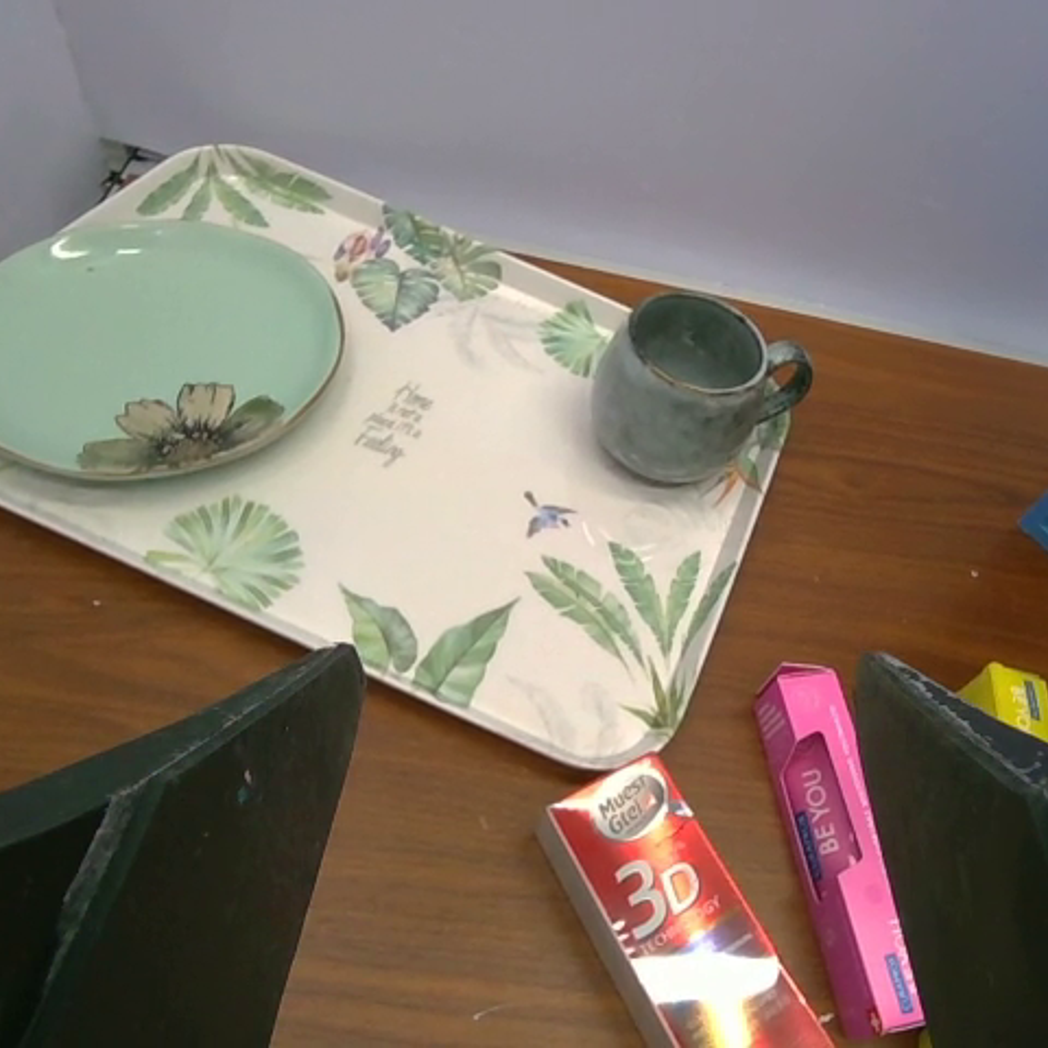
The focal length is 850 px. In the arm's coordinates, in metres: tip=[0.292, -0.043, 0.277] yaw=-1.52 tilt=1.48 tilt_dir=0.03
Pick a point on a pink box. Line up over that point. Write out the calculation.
Pink box: at (837, 841)
Where the gripper would land: (491, 957)
Gap right in the image ≈ 0.151 m
Gap up in the image ≈ 0.048 m
Image right, in the arm's axes = (cos(yaw), sin(yaw)) = (cos(-1.52), sin(-1.52)) = (0.051, -0.999)
Image up, in the arm's axes = (-sin(yaw), cos(yaw)) = (0.999, 0.051)
Move = gap right × image right + gap up × image up = 0.151 × (0.051, -0.999) + 0.048 × (0.999, 0.051) = (0.056, -0.148) m
Target = tip + move = (0.292, -0.043) + (0.056, -0.148) = (0.348, -0.191) m
Distance to move = √(0.056² + (-0.148)²) = 0.158 m
Already lined up (within 0.02 m)? 0.158 ≥ 0.02, so no
